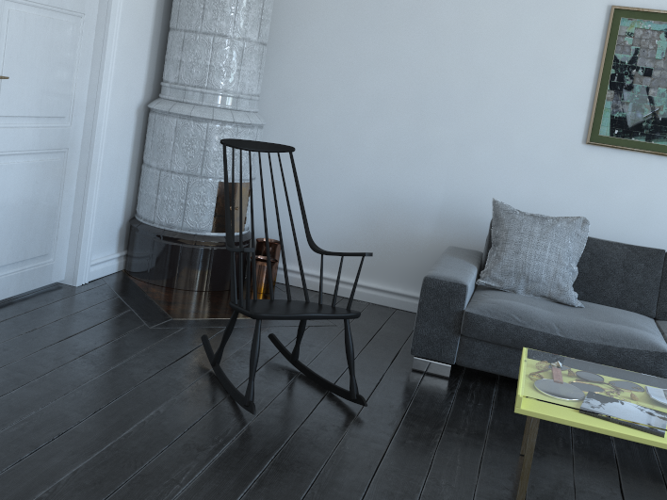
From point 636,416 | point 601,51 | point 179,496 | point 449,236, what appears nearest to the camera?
point 179,496

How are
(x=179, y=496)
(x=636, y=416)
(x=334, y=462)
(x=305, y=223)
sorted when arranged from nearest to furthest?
1. (x=179, y=496)
2. (x=334, y=462)
3. (x=305, y=223)
4. (x=636, y=416)

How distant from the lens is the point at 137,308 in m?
4.44

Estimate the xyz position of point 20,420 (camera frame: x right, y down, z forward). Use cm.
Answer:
(-109, 59, 295)

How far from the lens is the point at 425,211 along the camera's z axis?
5.17 metres

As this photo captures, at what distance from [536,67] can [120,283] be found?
277cm

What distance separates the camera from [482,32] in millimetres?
4921

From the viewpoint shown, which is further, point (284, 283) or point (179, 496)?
point (284, 283)

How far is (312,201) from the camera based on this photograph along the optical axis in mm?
5348

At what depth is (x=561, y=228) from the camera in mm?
4455

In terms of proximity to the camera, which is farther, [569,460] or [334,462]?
[569,460]

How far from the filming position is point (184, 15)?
187 inches

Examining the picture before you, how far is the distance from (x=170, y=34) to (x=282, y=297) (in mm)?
1726

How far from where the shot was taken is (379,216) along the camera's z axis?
17.2 feet

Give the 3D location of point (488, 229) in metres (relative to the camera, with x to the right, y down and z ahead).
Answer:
(0.95, -0.13, 5.09)

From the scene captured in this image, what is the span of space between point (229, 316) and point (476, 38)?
7.25 ft

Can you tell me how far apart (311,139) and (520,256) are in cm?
163

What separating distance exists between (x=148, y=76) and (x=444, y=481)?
310 centimetres

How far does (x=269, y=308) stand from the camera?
3.49 m

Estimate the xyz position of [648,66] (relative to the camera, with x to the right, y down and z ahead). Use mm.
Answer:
(1818, -1058, 4721)

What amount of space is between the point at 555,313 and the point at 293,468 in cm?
181

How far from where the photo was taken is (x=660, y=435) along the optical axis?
2770mm
